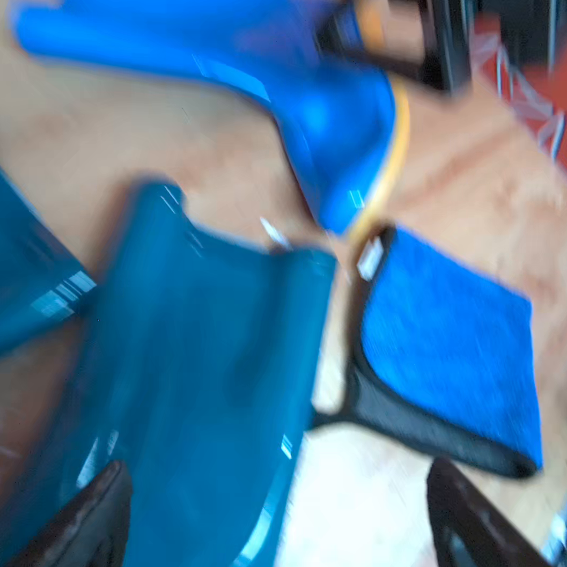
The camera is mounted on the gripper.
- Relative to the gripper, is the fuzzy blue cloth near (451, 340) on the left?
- Nope
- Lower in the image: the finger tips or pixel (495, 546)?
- Pixel (495, 546) is lower in the image.
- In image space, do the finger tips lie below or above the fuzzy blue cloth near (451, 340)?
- The finger tips appear below the fuzzy blue cloth near (451, 340) in the picture.
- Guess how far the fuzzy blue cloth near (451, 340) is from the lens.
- The depth at the fuzzy blue cloth near (451, 340) is 10.8in.
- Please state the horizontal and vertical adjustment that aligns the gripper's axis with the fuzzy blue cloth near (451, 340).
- In the tool frame, pointing the fingers straight at the fuzzy blue cloth near (451, 340) calls for a shift of 5.3in to the right and 3.1in down.
